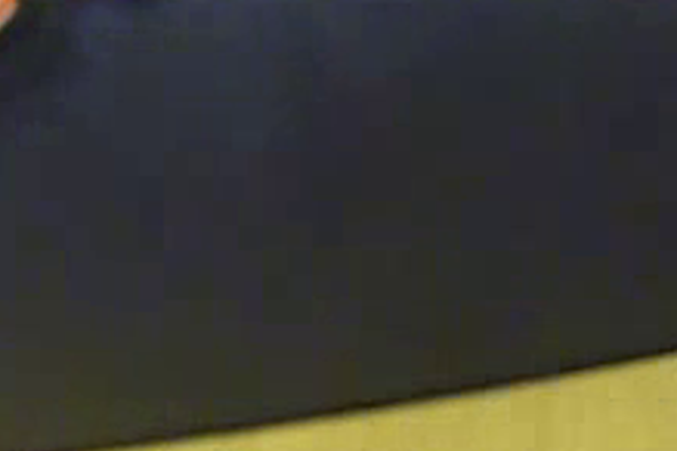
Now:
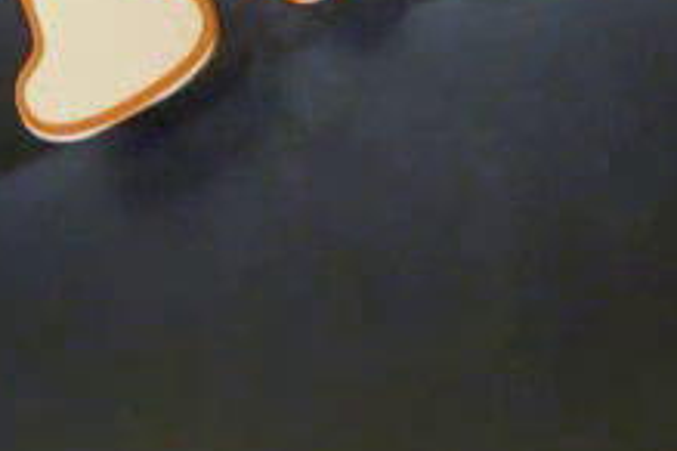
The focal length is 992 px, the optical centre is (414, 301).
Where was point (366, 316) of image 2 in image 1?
[140, 223]
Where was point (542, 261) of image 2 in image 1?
[284, 180]
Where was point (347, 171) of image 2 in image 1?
[124, 106]
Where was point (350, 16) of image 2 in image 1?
out of view
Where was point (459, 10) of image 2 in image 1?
out of view
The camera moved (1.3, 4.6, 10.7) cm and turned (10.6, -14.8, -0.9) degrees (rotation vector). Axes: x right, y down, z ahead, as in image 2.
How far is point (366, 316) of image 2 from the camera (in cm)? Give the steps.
Same point in image 1: (140, 223)
Lens distortion: too large to triangulate
Depth by eye: about 48.2 cm
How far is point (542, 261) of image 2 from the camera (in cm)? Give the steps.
Same point in image 1: (284, 180)
Lens distortion: too large to triangulate
Depth by eye: about 44.1 cm
